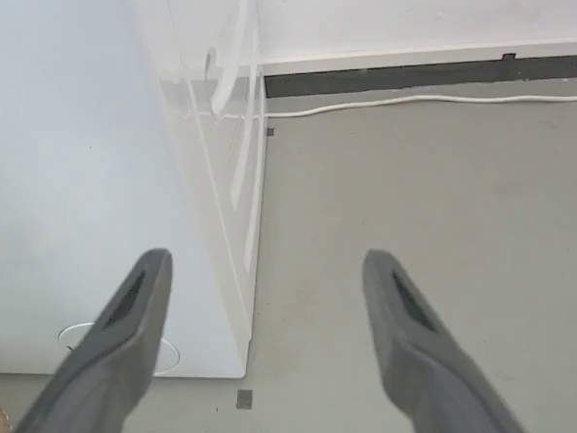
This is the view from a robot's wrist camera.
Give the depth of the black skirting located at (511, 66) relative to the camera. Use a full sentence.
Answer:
By my estimate, the black skirting located at (511, 66) is 78.5 cm from the camera.
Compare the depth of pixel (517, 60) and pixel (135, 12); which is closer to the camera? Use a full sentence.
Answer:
Looking at pixel (517, 60) and pixel (135, 12), what sits nearer the lens is pixel (135, 12).
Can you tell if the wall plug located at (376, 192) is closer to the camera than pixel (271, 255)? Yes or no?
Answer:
This photo doesn't show any wall plug.
